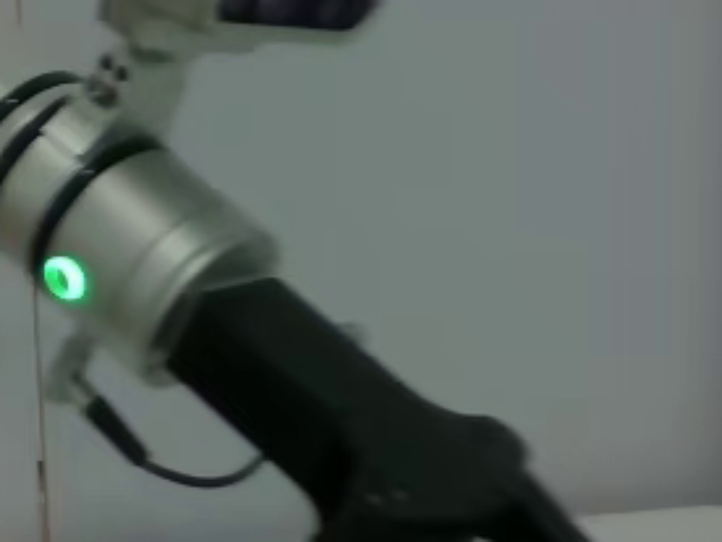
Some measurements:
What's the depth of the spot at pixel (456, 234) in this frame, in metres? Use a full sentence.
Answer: The estimated depth of the spot at pixel (456, 234) from the camera is 0.78 m.
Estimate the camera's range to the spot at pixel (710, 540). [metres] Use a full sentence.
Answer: In this image, the depth of the spot at pixel (710, 540) is roughly 0.79 m.
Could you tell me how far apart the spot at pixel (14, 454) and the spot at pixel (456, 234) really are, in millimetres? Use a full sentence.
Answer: Going straight from the spot at pixel (14, 454) to the spot at pixel (456, 234) covers 239 mm.
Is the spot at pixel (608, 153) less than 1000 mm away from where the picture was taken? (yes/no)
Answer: yes
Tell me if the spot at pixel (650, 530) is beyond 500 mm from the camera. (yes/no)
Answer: yes
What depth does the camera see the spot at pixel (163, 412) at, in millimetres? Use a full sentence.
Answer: Looking through the camera, the spot at pixel (163, 412) is about 759 mm away.
